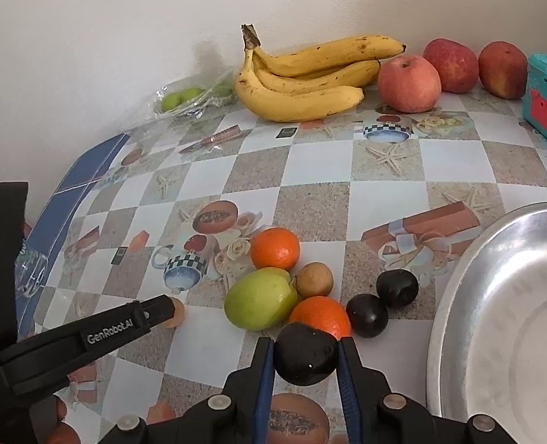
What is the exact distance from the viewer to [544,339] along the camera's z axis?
121mm

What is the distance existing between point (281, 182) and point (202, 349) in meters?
0.17

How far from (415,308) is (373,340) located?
0.113ft

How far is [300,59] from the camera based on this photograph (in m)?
0.34

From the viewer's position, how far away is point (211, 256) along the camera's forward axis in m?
0.26

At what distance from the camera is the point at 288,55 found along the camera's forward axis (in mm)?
346

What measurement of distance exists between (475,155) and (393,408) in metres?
0.25

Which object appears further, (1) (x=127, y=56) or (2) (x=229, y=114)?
(1) (x=127, y=56)

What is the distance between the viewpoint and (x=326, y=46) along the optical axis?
0.33 metres

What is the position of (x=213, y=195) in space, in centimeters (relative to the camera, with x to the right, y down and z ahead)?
(-6.3, -2.8, 31.1)

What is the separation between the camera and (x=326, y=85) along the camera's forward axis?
0.33 metres

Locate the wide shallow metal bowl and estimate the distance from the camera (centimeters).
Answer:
(522,275), 14.9 centimeters

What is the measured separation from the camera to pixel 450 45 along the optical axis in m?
0.27

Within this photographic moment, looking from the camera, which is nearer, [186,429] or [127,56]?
[186,429]

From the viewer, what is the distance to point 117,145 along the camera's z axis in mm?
563

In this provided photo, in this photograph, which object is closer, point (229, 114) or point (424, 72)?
point (424, 72)

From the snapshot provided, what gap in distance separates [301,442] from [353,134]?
27.8 centimetres

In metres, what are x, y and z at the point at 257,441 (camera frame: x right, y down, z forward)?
(-0.005, 0.056, 0.061)
